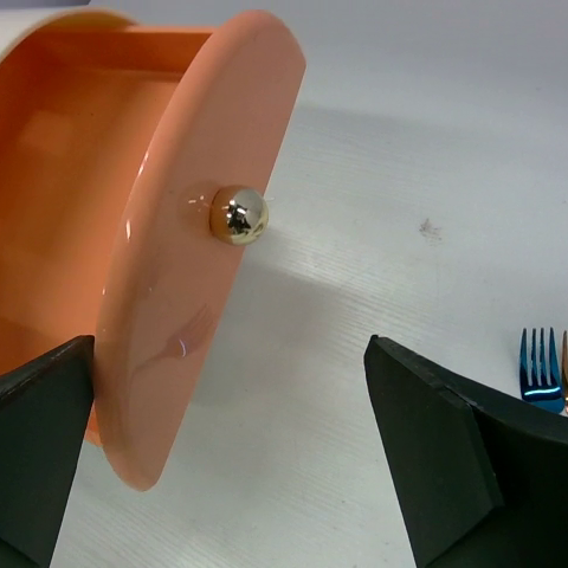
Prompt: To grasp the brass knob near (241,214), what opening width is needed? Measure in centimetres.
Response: It's about 2.0 cm across.

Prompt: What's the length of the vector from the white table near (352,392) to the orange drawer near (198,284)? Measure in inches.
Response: It comes to 8.4 in.

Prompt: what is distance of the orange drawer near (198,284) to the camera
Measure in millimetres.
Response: Around 166 mm.

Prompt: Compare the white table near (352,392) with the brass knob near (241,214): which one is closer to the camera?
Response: Looks like the brass knob.

